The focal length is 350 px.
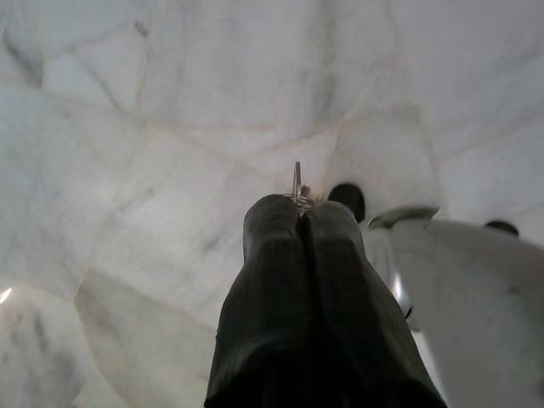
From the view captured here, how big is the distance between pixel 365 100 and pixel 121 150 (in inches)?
18.35

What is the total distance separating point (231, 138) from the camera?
24.82 inches

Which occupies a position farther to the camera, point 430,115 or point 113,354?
point 113,354

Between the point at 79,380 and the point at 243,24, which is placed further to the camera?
the point at 79,380

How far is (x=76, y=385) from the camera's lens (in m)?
0.720

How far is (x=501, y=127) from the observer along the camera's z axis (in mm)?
591

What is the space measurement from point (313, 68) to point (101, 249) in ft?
1.767

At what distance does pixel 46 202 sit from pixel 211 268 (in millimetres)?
358

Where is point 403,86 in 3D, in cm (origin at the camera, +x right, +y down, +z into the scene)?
(23.0, -20.7, 59.6)

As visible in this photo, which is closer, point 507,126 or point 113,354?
point 507,126

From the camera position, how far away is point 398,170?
60.8 cm

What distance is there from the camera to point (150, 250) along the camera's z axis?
672 mm

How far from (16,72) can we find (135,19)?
0.257 m

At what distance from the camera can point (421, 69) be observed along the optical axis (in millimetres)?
591

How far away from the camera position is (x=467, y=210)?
606mm

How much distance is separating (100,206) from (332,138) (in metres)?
0.468

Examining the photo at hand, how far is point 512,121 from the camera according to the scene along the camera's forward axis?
589mm

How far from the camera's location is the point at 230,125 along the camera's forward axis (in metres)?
0.628

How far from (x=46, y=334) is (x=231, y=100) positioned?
2.037 ft

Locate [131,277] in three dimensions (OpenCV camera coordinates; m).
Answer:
(-0.285, 0.148, 0.681)

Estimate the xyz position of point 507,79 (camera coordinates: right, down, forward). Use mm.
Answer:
(407, -217, 584)
